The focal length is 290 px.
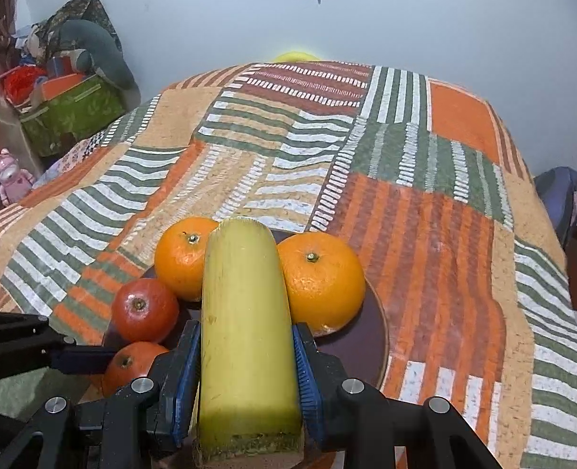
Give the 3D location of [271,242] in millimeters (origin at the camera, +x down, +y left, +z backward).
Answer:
(4, 8, -137)

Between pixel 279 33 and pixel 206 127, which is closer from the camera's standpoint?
pixel 206 127

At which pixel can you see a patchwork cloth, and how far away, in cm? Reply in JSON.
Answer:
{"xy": [443, 230], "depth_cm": 25.1}

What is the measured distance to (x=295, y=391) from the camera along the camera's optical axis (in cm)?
8.5

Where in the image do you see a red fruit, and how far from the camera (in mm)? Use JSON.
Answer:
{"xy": [145, 309], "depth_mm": 162}

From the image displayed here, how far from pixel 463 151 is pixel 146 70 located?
1476 millimetres

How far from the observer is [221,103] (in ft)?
1.265

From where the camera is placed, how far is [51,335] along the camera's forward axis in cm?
11.9

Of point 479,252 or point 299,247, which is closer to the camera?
point 299,247

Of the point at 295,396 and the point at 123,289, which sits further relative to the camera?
the point at 123,289

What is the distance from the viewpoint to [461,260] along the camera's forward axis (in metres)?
0.234

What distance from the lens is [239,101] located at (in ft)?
1.263

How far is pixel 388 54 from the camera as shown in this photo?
920 mm

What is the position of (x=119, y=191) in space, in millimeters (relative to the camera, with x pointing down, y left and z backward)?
(-62, 220, -338)

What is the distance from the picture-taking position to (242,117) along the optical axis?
1.221ft

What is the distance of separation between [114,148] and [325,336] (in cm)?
42.0

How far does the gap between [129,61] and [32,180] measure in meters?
0.869

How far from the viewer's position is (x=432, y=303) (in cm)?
19.0

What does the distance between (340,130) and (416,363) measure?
0.284m

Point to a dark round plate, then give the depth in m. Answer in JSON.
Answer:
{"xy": [371, 349], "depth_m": 0.165}
